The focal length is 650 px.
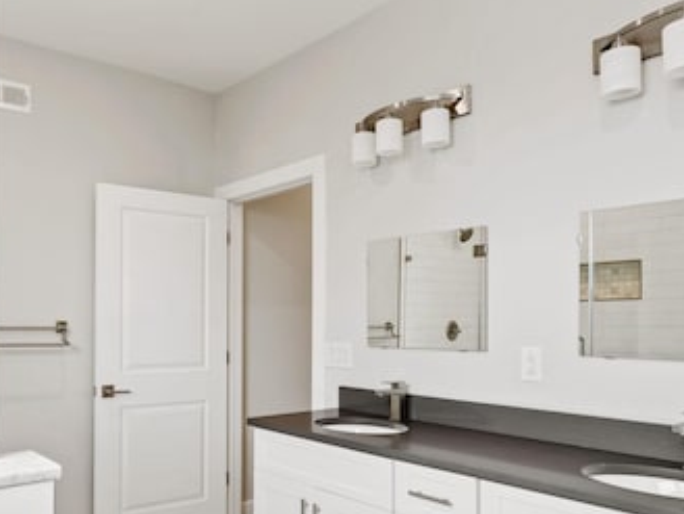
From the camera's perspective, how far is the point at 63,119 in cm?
331

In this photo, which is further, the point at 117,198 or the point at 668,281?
the point at 117,198

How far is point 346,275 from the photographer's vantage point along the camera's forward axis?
10.1 feet

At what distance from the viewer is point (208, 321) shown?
367cm

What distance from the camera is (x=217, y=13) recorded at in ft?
9.88

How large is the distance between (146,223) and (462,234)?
5.71 feet

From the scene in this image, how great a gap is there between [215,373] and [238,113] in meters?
1.51

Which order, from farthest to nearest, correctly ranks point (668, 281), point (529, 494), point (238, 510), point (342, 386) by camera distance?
point (238, 510) → point (342, 386) → point (668, 281) → point (529, 494)

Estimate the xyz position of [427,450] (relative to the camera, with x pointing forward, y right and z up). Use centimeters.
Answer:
(207, 26, -61)

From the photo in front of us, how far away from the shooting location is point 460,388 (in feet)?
8.42

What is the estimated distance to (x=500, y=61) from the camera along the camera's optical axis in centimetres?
256

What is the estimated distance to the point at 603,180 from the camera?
7.31 feet

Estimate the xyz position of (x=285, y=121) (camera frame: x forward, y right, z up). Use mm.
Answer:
(3479, -309, 698)

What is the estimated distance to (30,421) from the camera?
3.04m

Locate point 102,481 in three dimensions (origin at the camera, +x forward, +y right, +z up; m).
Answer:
(3.19, -1.24, -1.17)

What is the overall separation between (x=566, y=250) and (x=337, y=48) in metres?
1.54

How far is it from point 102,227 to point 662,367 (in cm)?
255

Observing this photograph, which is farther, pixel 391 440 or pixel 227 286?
pixel 227 286

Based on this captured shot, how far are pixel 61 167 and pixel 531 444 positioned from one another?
8.44 ft

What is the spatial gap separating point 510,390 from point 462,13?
1.45 meters

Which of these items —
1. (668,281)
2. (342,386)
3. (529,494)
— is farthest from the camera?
(342,386)

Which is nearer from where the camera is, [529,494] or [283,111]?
[529,494]

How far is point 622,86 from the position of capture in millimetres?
2110
